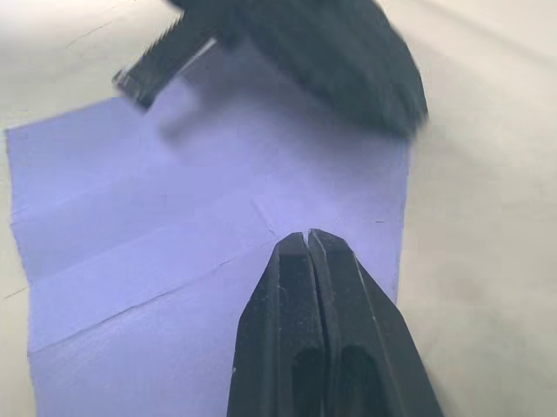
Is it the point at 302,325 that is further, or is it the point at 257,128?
the point at 257,128

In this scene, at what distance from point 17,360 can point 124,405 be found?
3.2 cm

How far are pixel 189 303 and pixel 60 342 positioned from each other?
3.5 cm

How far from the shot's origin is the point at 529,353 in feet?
0.262

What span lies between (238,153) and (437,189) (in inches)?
2.76

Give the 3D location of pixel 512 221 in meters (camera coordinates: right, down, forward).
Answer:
(0.069, 0.005, 0.099)

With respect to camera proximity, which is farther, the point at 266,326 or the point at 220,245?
the point at 220,245

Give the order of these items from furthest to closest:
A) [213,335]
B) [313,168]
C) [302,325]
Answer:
[313,168], [213,335], [302,325]

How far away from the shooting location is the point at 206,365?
84 mm

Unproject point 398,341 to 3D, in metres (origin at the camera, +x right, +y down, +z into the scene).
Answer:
(0.021, 0.024, 0.060)

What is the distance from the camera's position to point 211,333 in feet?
0.290

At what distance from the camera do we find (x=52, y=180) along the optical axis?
12.6 cm

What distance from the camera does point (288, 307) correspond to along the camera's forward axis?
6.3 centimetres

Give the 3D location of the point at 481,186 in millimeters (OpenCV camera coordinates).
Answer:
(64, -6, 107)

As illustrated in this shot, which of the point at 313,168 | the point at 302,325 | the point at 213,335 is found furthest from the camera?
the point at 313,168

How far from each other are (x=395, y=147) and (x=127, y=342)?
0.105 metres

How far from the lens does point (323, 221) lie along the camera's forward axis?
0.108m

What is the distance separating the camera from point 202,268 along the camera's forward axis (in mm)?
101

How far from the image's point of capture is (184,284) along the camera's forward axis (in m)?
0.099

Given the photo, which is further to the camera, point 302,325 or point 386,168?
point 386,168

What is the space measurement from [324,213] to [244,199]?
0.027 m

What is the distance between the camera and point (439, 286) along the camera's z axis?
0.301 feet
